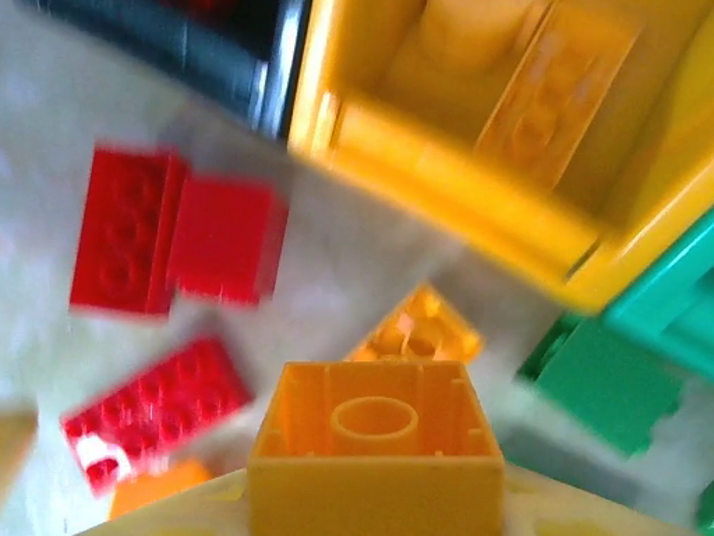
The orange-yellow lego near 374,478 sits 0.065 meters from the camera.
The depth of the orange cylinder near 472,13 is 0.186 meters.
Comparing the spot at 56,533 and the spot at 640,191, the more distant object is the spot at 56,533.
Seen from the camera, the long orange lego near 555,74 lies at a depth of 0.193 meters.
